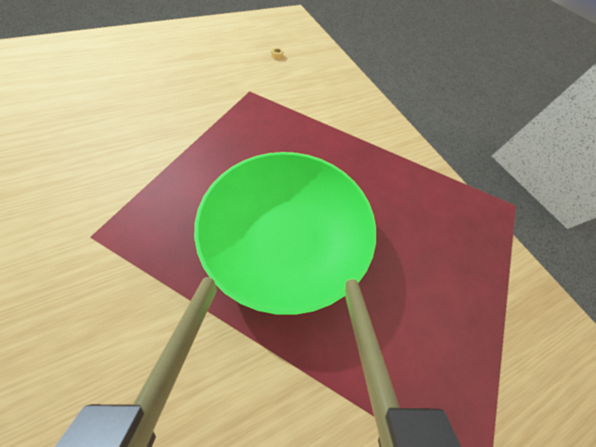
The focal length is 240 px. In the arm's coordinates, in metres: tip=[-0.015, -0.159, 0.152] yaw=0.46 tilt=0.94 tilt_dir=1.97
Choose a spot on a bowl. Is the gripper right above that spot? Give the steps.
Bowl: pixel (285, 233)
Where the gripper would land if it went straight down: (279, 305)
Error right in the image ≈ 0.003 m
Error up in the image ≈ 0.081 m
Image right, in the arm's axes = (cos(yaw), sin(yaw)) = (cos(0.46), sin(0.46)) = (0.896, 0.444)
Image up, in the arm's axes = (-sin(yaw), cos(yaw)) = (-0.444, 0.896)
Move = error right × image right + error up × image up = 0.003 × (0.896, 0.444) + 0.081 × (-0.444, 0.896) = (-0.033, 0.074) m
Goal = tip + move = (-0.015, -0.159) + (-0.033, 0.074) = (-0.048, -0.085) m
Length of the move = √((-0.033)² + 0.074²) = 0.081 m
Lined up (within 0.02 m)? 0.081 ≥ 0.02, so no
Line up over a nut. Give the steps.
Nut: pixel (277, 54)
Where the gripper would land if it went straight down: (279, 305)
Error right in the image ≈ -0.021 m
Error up in the image ≈ 0.426 m
Image right, in the arm's axes = (cos(yaw), sin(yaw)) = (cos(0.46), sin(0.46)) = (0.896, 0.444)
Image up, in the arm's axes = (-sin(yaw), cos(yaw)) = (-0.444, 0.896)
Move = error right × image right + error up × image up = -0.021 × (0.896, 0.444) + 0.426 × (-0.444, 0.896) = (-0.208, 0.372) m
Goal = tip + move = (-0.015, -0.159) + (-0.208, 0.372) = (-0.223, 0.213) m
Length of the move = √((-0.208)² + 0.372²) = 0.426 m
Lined up before the move (within 0.02 m)? 0.426 ≥ 0.02, so no
